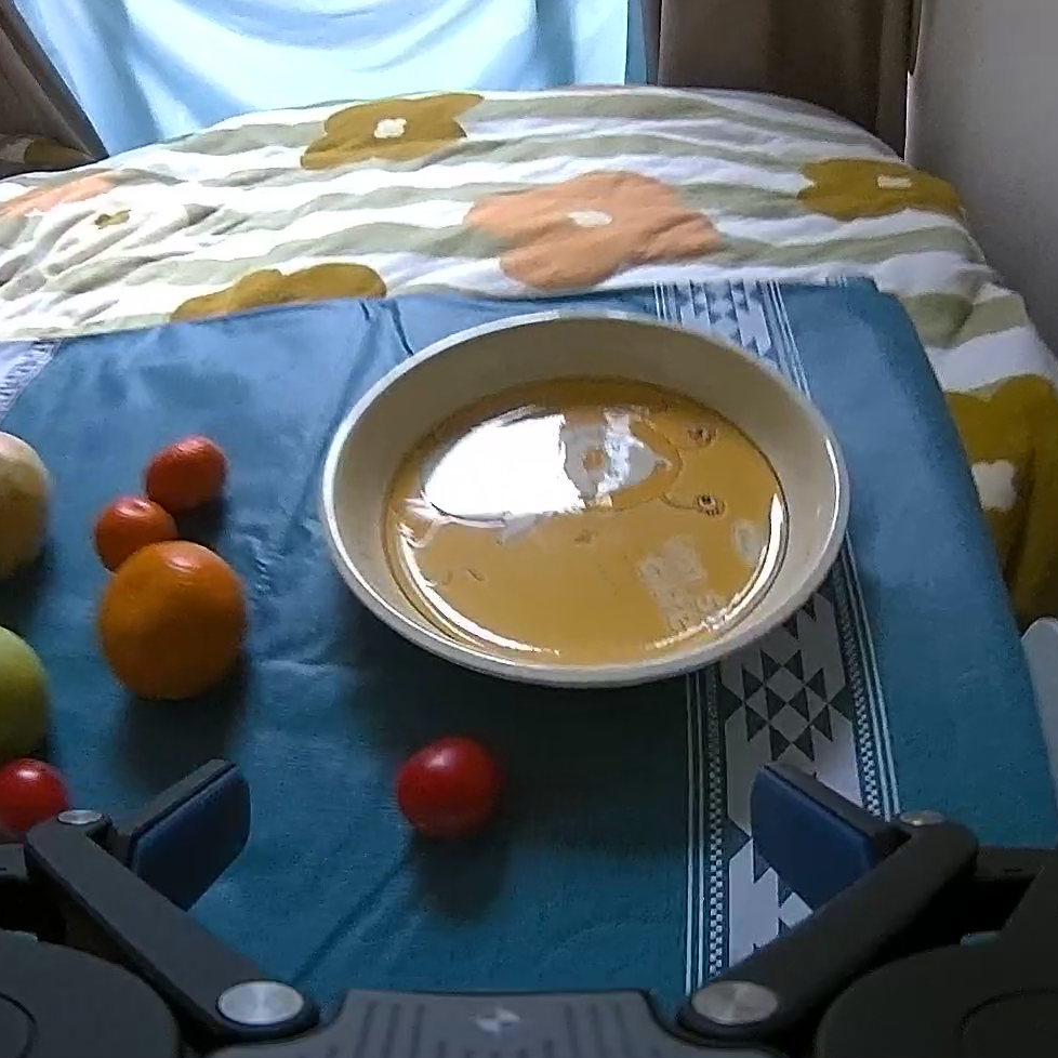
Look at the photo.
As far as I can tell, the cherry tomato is 23.5 cm from the camera.
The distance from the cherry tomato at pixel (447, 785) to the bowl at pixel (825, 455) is 18.9 cm.
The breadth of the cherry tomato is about 3.3 cm.
